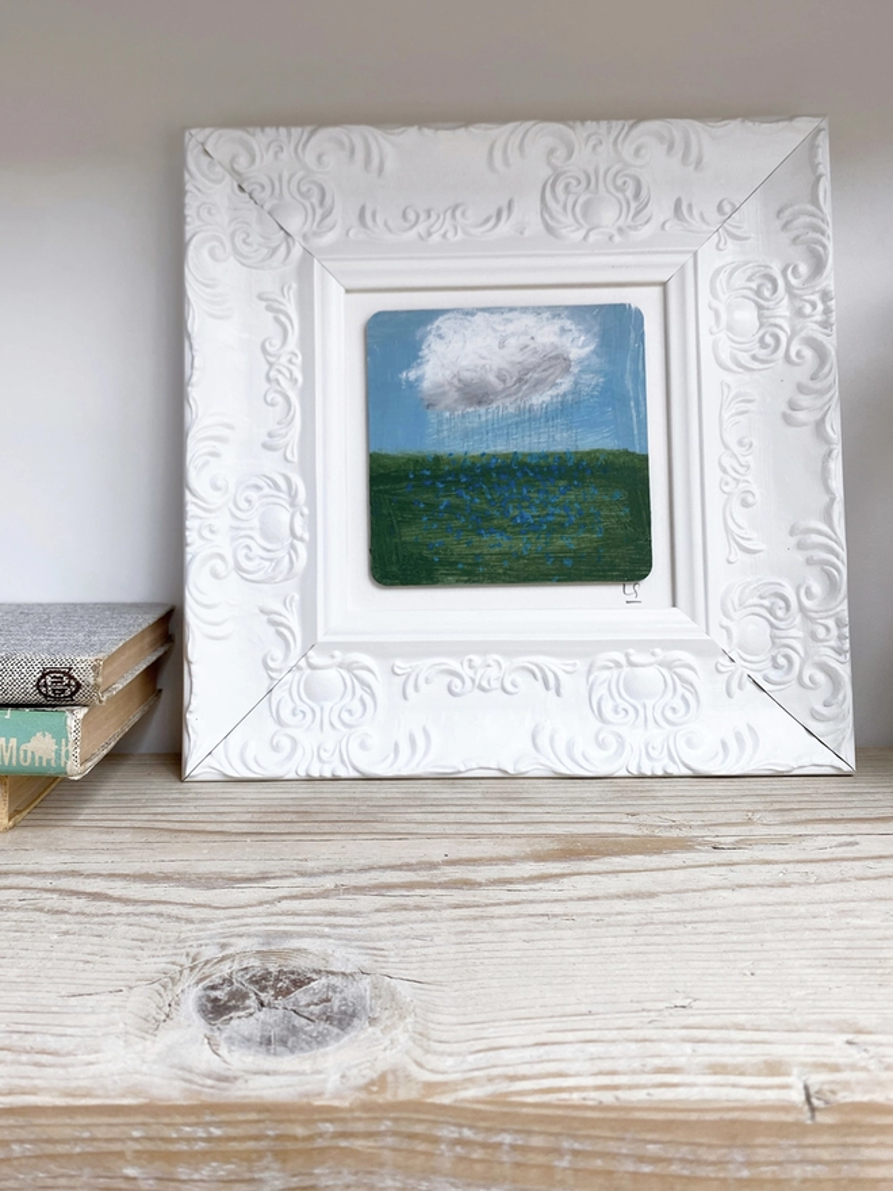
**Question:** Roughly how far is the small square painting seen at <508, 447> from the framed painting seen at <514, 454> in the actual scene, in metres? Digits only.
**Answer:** 0.003

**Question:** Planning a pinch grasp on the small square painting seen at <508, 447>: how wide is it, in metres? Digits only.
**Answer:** 0.099

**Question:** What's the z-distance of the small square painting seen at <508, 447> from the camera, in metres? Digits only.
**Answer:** 0.355

